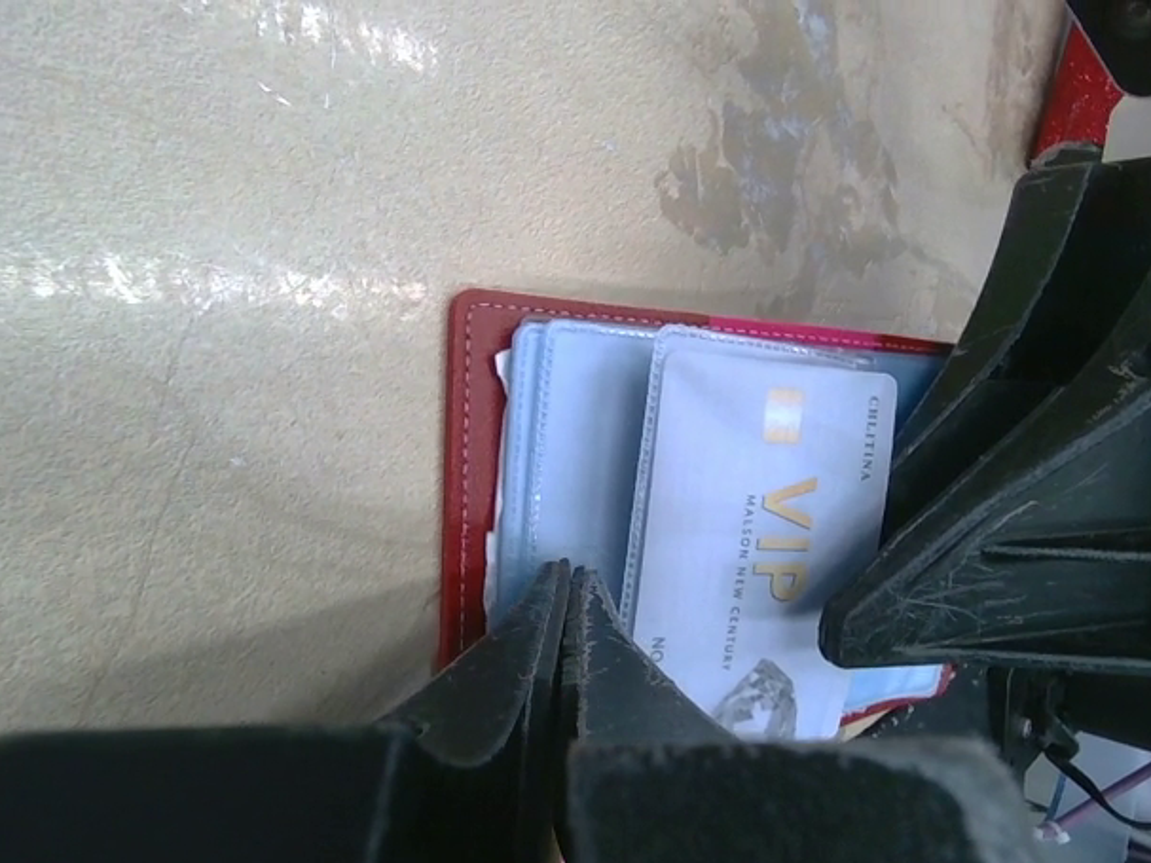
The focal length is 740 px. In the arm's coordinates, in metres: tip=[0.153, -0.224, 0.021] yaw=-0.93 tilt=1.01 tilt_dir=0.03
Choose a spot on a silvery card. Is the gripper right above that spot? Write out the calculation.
Silvery card: pixel (748, 514)
Where the gripper would land: (527, 572)
Error right in the picture ~ 0.028 m
Error up in the picture ~ 0.014 m
Picture right, in the arm's axes = (cos(yaw), sin(yaw)) = (cos(-0.93), sin(-0.93)) = (0.598, -0.802)
Picture up, in the arm's axes = (-sin(yaw), cos(yaw)) = (0.802, 0.598)
Move = error right * picture right + error up * picture up = 0.028 * (0.598, -0.802) + 0.014 * (0.802, 0.598) = (0.028, -0.014) m
New position = tip + move = (0.153, -0.224) + (0.028, -0.014) = (0.181, -0.238) m
Distance to move = sqrt(0.028**2 + (-0.014)**2) = 0.031 m
Lined up (within 0.02 m)? 0.031 >= 0.02, so no
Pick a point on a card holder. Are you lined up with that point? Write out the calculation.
Card holder: pixel (463, 475)
Where the gripper would land: (527, 572)
Error right in the picture ~ -0.017 m
Error up in the picture ~ 0.023 m
Picture right, in the arm's axes = (cos(yaw), sin(yaw)) = (cos(-0.93), sin(-0.93)) = (0.598, -0.802)
Picture up, in the arm's axes = (-sin(yaw), cos(yaw)) = (0.802, 0.598)
Move = error right * picture right + error up * picture up = -0.017 * (0.598, -0.802) + 0.023 * (0.802, 0.598) = (0.008, 0.027) m
New position = tip + move = (0.153, -0.224) + (0.008, 0.027) = (0.161, -0.197) m
Distance to move = sqrt(0.008**2 + 0.027**2) = 0.028 m
Lined up (within 0.02 m)? 0.028 >= 0.02, so no
